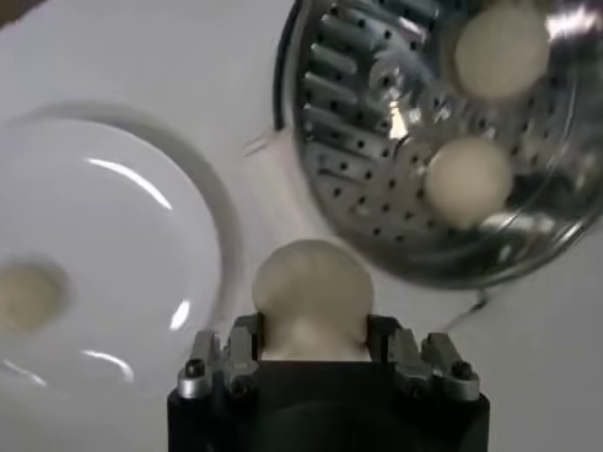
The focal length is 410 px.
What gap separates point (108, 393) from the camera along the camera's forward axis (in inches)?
19.58

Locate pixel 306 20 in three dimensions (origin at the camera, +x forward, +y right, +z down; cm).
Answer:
(31.7, 0.4, -16.0)

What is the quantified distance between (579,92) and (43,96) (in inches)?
20.84

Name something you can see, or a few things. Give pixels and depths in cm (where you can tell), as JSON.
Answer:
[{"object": "steamer", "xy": [586, 209], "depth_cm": 33.5}, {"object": "white plate", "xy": [144, 220], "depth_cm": 46.2}, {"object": "baozi", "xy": [313, 289]}]

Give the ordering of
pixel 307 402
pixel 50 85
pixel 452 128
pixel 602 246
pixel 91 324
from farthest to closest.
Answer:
pixel 602 246 → pixel 91 324 → pixel 50 85 → pixel 452 128 → pixel 307 402

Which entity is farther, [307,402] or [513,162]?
[513,162]

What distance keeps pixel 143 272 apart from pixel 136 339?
8.7 centimetres

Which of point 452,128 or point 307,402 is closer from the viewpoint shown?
point 307,402

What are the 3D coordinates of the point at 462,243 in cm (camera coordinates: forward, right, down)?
(37.6, 14.8, 1.6)

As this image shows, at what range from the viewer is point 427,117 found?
0.365 meters

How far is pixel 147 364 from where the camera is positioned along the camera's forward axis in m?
0.499

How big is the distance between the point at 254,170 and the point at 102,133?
0.724 ft

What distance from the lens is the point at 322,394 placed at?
14.6cm

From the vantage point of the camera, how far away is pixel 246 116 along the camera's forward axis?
18.56 inches

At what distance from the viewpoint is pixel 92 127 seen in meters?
0.425

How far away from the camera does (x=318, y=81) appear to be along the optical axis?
33.5 centimetres

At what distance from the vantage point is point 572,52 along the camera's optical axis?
14.42 inches

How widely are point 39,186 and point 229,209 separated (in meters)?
0.204
